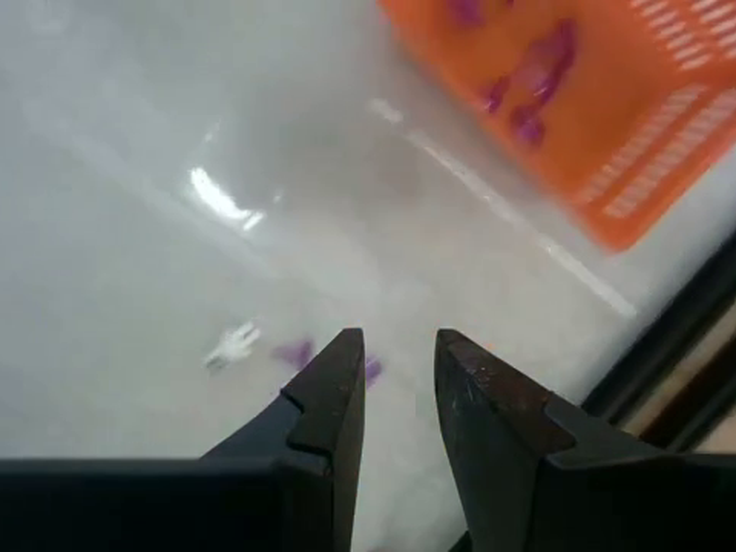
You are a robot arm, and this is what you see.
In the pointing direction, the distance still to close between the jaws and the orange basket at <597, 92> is 18 centimeters.
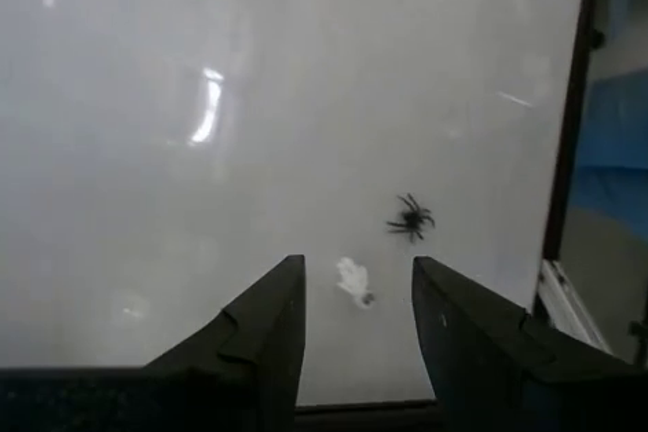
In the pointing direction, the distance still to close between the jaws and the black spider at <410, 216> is 18 centimeters.
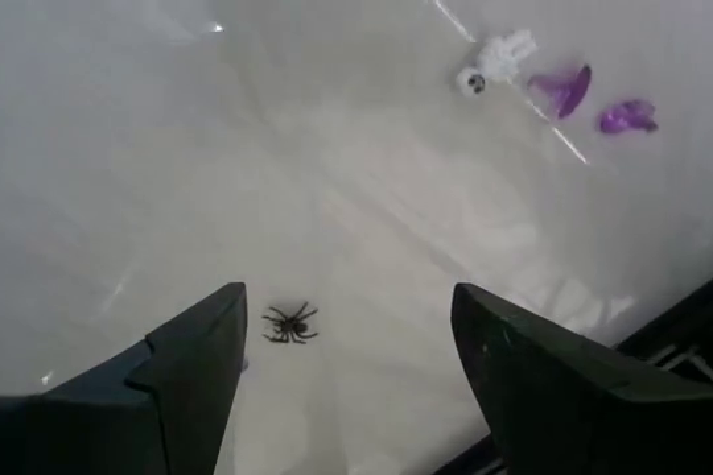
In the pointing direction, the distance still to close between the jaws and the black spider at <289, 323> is 12 centimeters.
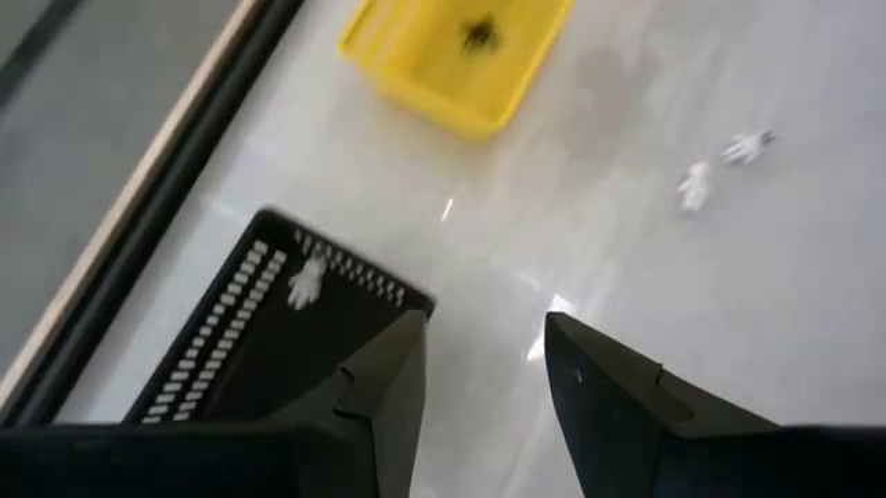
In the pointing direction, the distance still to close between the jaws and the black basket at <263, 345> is 15 centimeters.
